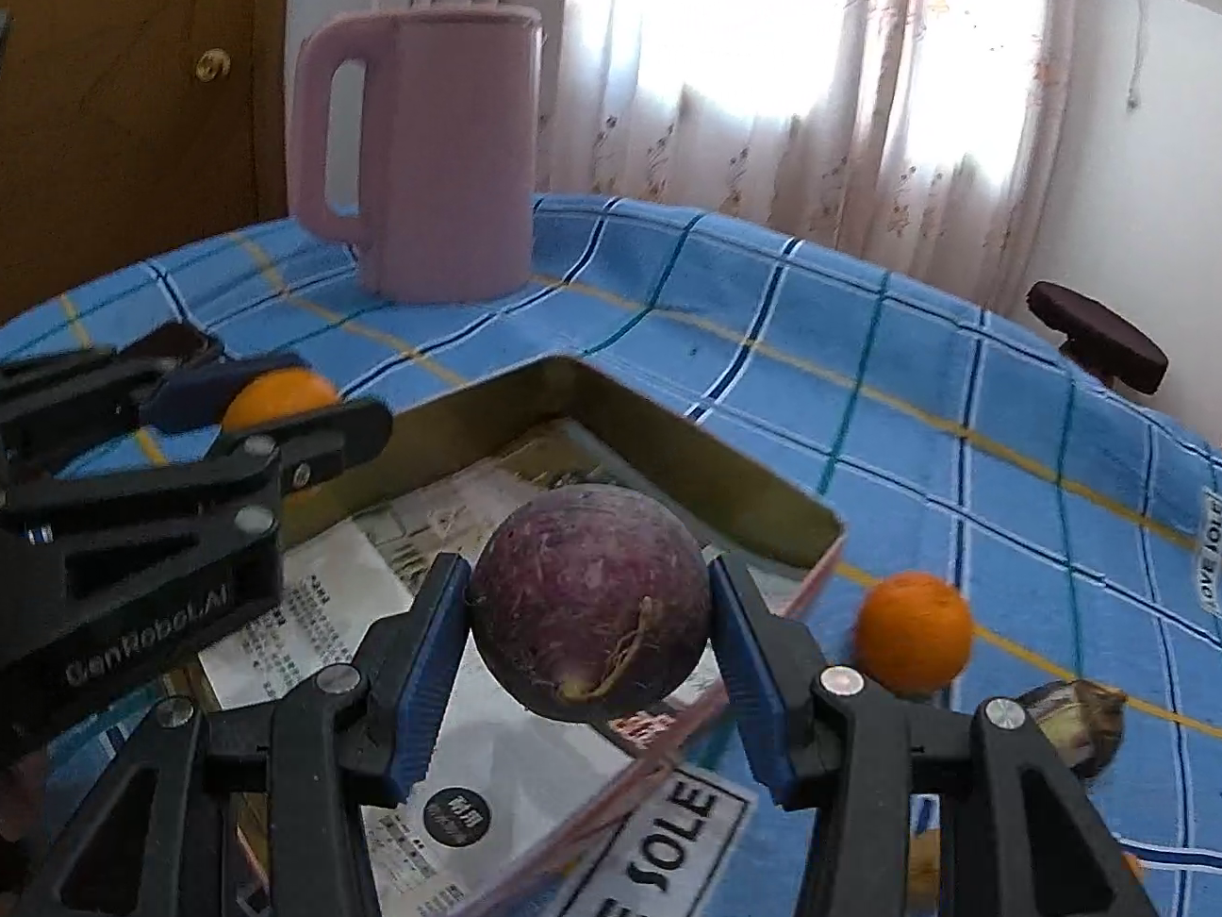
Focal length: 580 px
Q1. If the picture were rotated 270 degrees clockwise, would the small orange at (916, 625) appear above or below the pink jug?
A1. above

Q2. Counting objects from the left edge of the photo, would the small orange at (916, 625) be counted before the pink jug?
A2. no

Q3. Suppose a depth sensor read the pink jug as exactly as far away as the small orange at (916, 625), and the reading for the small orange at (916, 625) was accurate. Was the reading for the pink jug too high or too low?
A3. too low

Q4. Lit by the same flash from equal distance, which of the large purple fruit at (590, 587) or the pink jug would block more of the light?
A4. the pink jug

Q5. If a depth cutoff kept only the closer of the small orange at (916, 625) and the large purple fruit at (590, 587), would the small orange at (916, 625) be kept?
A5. no

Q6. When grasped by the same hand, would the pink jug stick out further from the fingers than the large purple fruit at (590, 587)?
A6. yes

